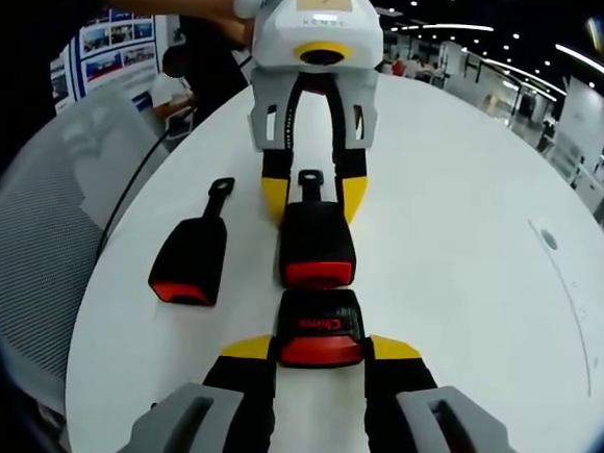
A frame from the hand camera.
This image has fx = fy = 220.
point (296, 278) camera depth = 0.145 metres
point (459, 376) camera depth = 0.100 metres
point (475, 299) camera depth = 0.139 metres
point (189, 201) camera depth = 0.237 metres
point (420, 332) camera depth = 0.129 metres
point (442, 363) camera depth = 0.110 metres
